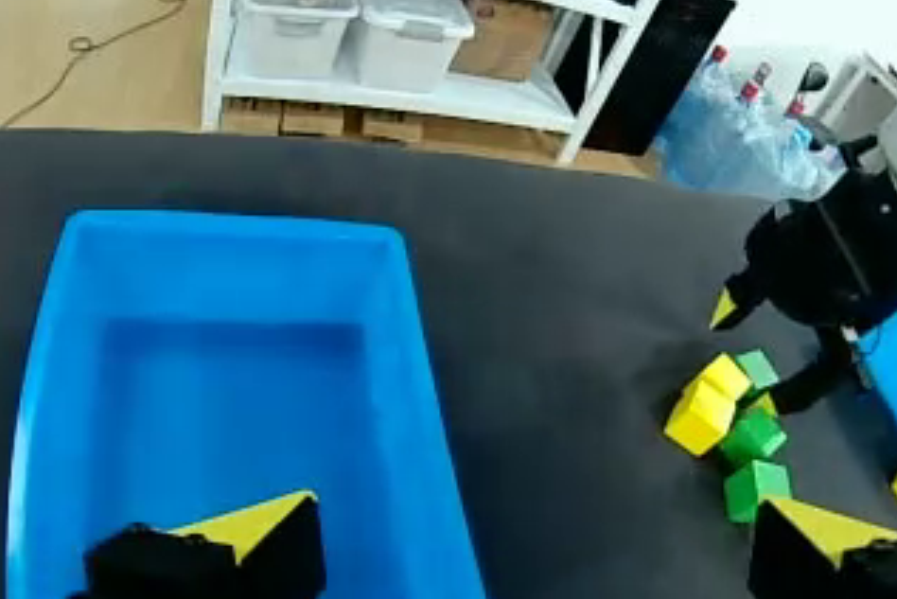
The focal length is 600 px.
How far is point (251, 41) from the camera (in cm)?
127.9
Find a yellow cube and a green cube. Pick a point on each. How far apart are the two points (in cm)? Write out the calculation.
Yellow cube: pixel (699, 421), depth: about 35.4 cm
Green cube: pixel (756, 484), depth: about 32.9 cm
Difference across the image: about 4.8 cm
Depth difference = 35.4 - 32.9 = 2.5 cm
Distance = sqrt(difference across the image^2 + depth difference^2) = sqrt(4.8^2 + 2.5^2) = 5.4 cm
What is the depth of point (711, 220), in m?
0.574
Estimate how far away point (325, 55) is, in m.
1.394
